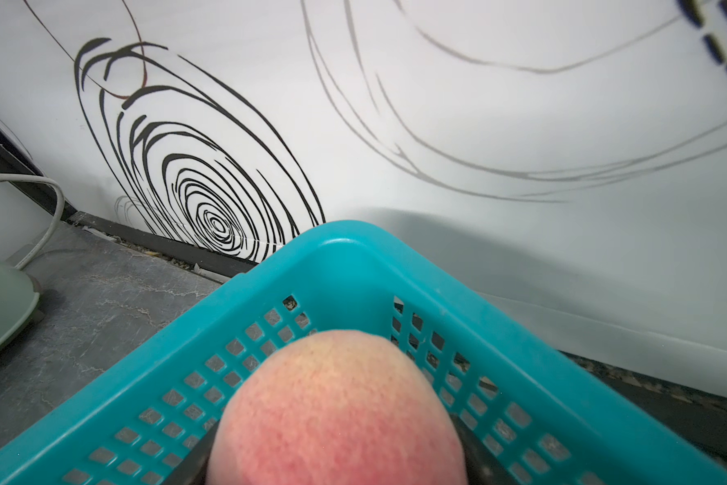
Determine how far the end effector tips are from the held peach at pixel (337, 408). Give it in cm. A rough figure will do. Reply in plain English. Distance from the fingertips to the held peach at pixel (337, 408): 4 centimeters.
